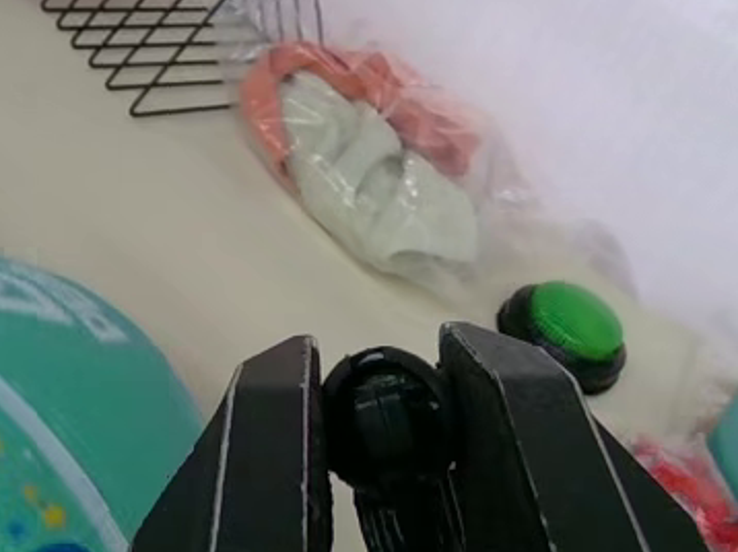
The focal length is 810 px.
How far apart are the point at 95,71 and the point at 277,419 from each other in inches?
23.05

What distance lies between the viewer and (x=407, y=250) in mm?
517

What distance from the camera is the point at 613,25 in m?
0.688

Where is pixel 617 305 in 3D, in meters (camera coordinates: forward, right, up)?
(0.636, 0.189, -0.024)

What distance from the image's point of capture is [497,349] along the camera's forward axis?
92 millimetres

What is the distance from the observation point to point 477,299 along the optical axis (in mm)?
572

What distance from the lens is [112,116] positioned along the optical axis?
22.29 inches

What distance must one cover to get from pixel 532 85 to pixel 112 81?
1.197 feet

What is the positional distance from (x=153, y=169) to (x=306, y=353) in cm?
47.5

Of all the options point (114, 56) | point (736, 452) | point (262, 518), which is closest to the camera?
point (262, 518)

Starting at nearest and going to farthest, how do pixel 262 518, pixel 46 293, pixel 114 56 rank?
pixel 262 518, pixel 46 293, pixel 114 56

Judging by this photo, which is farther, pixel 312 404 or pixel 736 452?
pixel 736 452

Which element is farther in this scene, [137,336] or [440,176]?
[440,176]

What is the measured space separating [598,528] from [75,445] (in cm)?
14.4

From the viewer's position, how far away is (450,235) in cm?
53.1

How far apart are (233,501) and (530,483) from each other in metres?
0.025

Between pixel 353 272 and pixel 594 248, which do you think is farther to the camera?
pixel 594 248

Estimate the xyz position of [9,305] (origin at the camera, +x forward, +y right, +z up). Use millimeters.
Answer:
(197, -91, -8)

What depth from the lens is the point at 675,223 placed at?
27.74 inches

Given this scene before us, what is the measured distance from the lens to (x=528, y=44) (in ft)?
2.398

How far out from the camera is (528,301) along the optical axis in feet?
1.846

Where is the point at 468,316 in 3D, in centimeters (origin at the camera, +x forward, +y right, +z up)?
(55.5, 6.6, -2.8)

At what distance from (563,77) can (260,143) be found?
0.957 feet
